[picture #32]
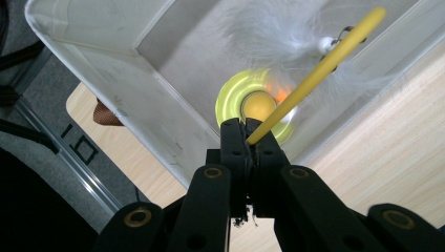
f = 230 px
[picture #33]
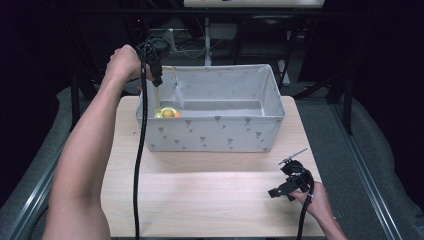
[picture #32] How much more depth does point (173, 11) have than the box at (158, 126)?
Approx. 0.124 m

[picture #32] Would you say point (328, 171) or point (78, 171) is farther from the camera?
Point (78, 171)

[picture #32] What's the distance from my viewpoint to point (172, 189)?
Approx. 0.433 m

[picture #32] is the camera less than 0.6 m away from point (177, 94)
Yes

